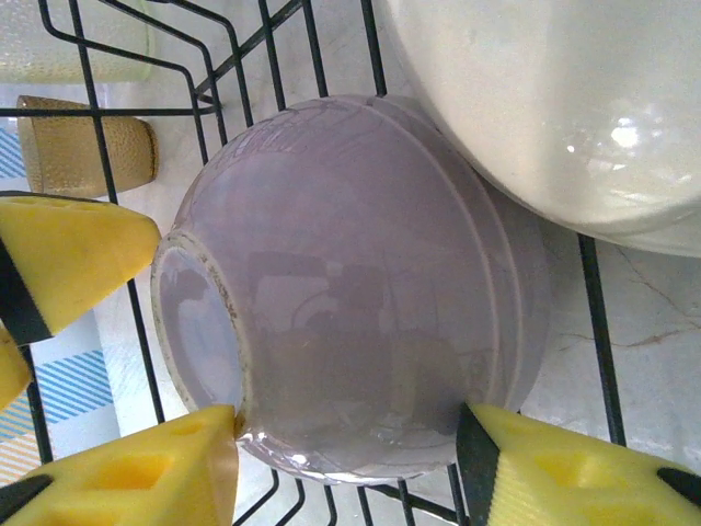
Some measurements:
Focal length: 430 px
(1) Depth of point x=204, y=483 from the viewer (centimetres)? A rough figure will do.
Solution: Approximately 7 cm
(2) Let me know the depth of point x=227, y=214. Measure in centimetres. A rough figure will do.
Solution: Approximately 9 cm
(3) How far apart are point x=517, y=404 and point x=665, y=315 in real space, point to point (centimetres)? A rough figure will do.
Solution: Approximately 4 cm
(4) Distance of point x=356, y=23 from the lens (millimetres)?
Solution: Approximately 166 mm
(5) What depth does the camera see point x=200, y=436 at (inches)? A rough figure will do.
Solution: Approximately 3 in
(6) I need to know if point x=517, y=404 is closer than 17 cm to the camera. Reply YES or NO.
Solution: YES
